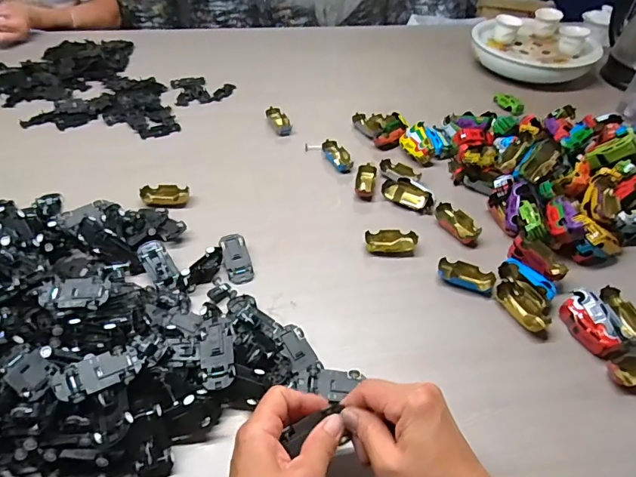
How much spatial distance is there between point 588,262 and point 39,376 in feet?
1.923

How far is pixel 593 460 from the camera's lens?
1.264 feet

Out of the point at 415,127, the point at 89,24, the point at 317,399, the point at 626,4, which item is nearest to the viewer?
the point at 317,399

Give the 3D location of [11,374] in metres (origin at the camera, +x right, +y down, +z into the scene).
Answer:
(-0.249, 0.111, 0.354)

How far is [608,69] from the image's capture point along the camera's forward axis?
2.961 feet

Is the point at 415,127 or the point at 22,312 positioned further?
the point at 415,127

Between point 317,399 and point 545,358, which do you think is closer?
point 317,399

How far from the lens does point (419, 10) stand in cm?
212.6

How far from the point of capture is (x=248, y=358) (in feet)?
1.320

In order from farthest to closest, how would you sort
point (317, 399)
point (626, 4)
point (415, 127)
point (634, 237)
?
point (626, 4) → point (415, 127) → point (634, 237) → point (317, 399)

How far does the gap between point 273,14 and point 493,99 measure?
5.133 feet

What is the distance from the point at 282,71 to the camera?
86.2 centimetres

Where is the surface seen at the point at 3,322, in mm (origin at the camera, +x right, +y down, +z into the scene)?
(-272, 73, 378)

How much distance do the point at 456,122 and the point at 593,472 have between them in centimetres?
50.0

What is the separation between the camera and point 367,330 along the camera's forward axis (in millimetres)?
465

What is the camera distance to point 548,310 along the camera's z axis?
48.5 centimetres

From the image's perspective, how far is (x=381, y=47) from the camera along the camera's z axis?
0.925 metres

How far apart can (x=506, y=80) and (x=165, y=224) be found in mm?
725

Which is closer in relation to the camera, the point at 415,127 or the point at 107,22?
the point at 415,127

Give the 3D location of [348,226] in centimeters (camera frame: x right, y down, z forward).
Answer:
(4.0, -1.5, 57.4)

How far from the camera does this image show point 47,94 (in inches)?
30.52

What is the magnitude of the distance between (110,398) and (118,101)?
57.8cm

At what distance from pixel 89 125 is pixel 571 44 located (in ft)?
2.946
